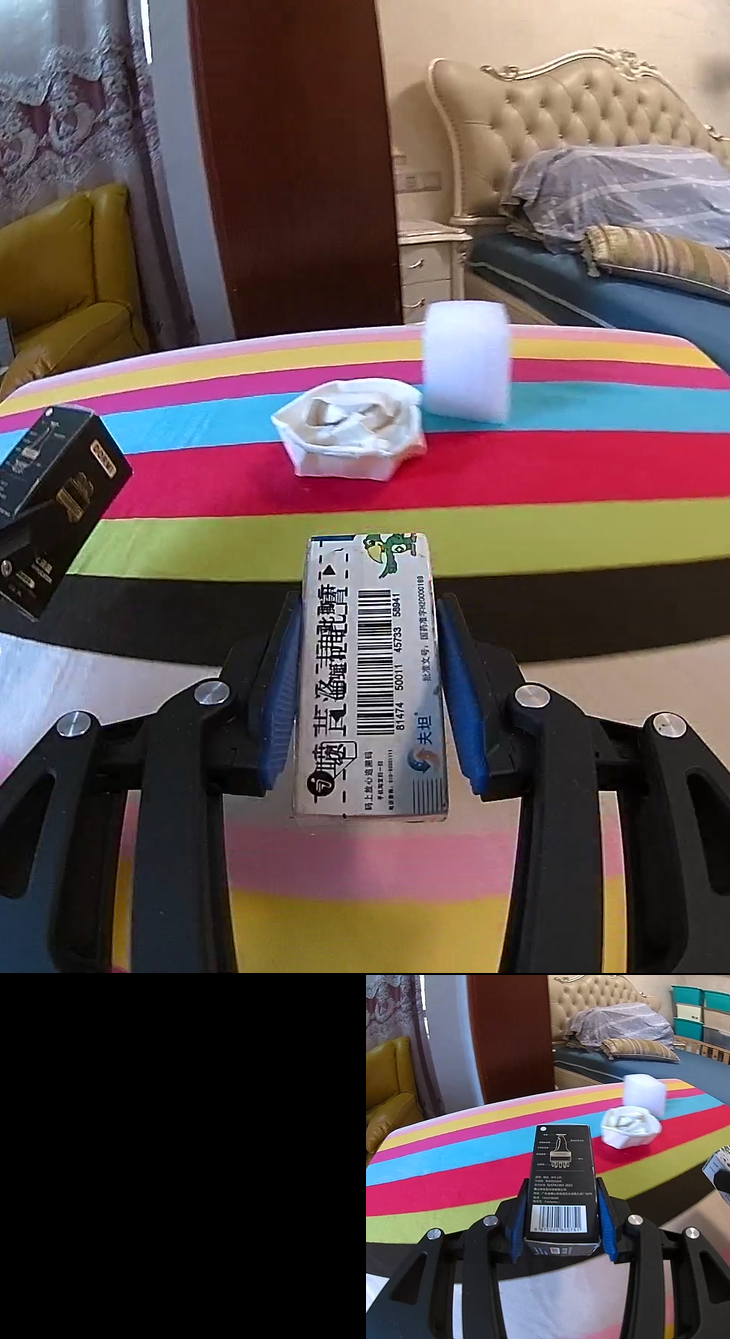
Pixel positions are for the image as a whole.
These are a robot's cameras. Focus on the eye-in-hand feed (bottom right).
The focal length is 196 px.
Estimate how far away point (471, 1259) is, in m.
0.052
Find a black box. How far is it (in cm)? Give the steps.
Position in the image: (561, 1174)
Opposite edges: (528, 1190), (597, 1190)
Size in pixels = 597 - 528 = 69 px
Actual size ~ 3.9 cm
Distance from the camera = focal length * actual size / size in pixels = 196 * 3.9 / 69 = 11.1 cm
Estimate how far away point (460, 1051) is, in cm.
112.1
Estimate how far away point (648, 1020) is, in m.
1.631
